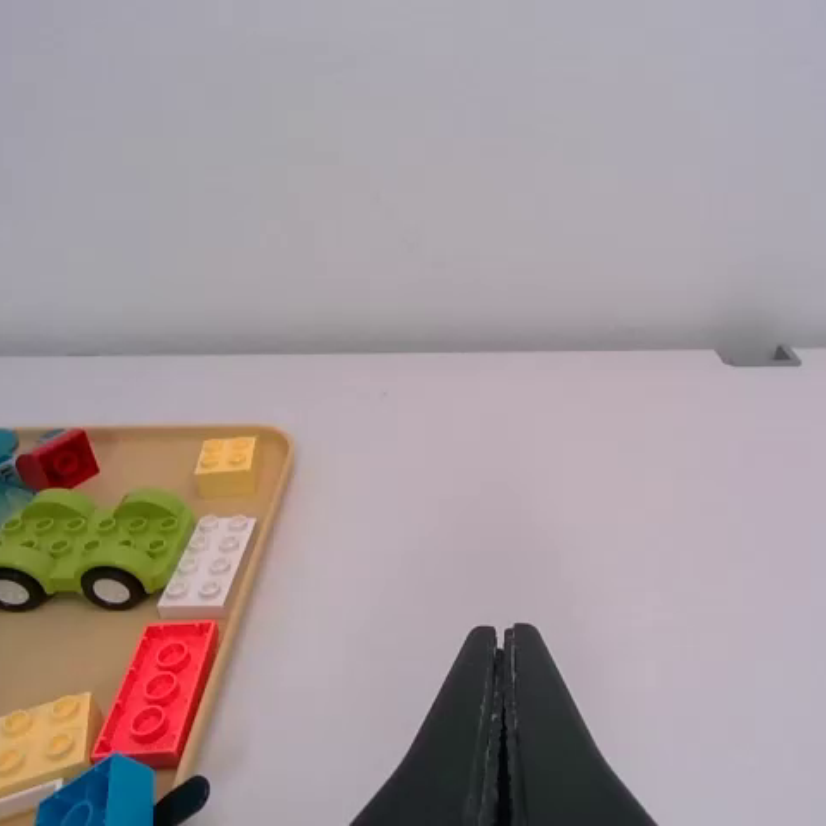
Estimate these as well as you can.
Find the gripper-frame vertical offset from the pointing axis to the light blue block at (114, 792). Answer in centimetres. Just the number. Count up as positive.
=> -13.7
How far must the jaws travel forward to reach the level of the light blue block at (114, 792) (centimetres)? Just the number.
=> 7.5
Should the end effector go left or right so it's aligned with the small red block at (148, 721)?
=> left
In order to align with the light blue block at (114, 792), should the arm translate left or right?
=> left
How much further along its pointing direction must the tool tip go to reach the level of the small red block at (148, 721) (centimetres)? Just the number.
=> 12.2
